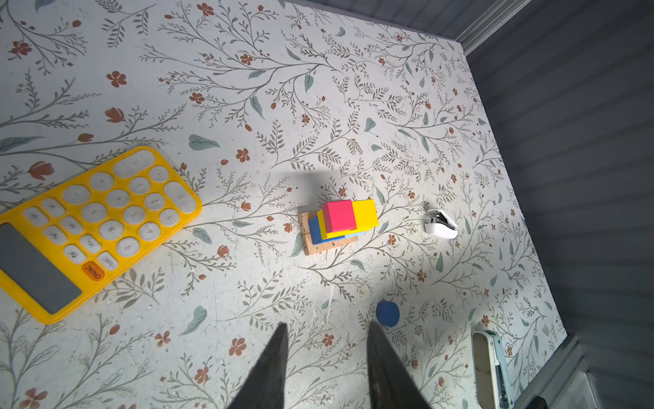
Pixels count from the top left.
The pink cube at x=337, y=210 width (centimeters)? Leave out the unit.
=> 3.3
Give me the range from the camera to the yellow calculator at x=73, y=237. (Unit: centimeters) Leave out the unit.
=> 19.1
